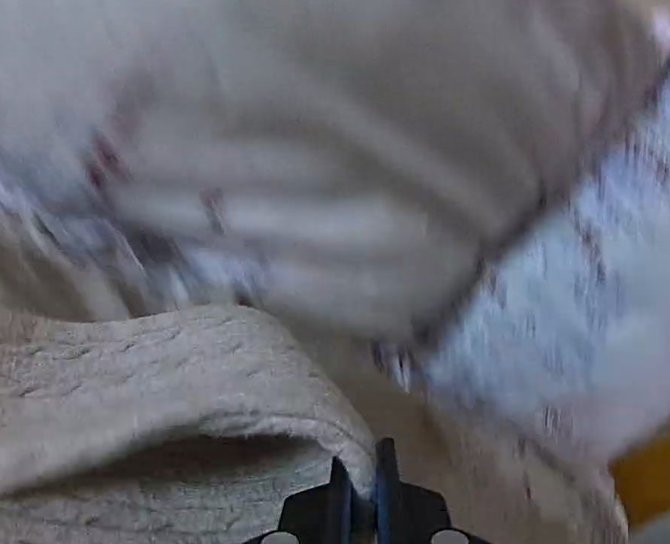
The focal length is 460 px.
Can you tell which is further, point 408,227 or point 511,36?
point 408,227

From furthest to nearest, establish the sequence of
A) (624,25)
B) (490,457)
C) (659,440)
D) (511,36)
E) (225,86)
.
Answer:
(659,440) → (490,457) → (624,25) → (511,36) → (225,86)

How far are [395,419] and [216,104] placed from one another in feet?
0.739

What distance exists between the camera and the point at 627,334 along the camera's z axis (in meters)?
0.348

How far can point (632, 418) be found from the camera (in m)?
0.409

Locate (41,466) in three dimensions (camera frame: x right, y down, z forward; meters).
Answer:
(-0.077, 0.046, 0.093)

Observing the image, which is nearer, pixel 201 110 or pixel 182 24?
pixel 182 24

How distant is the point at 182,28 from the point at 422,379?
0.295 metres

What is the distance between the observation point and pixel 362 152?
0.208 m

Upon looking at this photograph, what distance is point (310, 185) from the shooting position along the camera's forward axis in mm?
212

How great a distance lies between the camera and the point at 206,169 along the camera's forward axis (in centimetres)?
19.2

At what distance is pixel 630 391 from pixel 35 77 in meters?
0.517

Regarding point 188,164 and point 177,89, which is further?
point 188,164

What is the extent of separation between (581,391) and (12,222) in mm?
455

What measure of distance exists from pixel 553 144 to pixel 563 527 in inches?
15.85

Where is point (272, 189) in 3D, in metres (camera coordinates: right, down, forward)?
(-0.028, -0.038, 0.207)

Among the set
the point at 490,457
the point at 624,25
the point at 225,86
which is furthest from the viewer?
the point at 490,457

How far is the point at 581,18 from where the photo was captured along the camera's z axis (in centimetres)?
20.4

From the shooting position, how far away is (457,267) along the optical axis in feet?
0.968

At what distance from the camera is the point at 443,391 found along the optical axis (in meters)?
0.367

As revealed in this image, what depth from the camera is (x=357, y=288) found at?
0.821 feet

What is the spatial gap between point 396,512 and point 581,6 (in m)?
0.260

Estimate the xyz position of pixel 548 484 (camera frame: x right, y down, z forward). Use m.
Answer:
(0.241, 0.233, 0.438)
